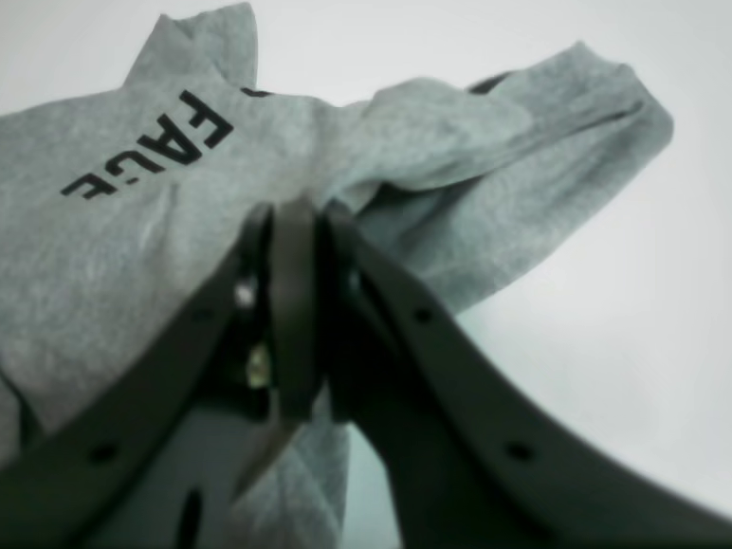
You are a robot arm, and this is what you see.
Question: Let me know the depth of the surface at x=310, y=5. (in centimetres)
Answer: Looks like 33.6 centimetres.

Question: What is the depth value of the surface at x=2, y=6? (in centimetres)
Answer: 37.8 centimetres, roughly.

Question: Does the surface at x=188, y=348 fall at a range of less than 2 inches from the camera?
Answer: No.

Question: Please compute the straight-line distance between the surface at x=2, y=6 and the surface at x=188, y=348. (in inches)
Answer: Somewhere around 18.0 inches.

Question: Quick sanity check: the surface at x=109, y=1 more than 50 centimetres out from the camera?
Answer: No.

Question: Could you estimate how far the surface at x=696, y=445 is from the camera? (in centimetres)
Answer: I'd estimate 21.6 centimetres.

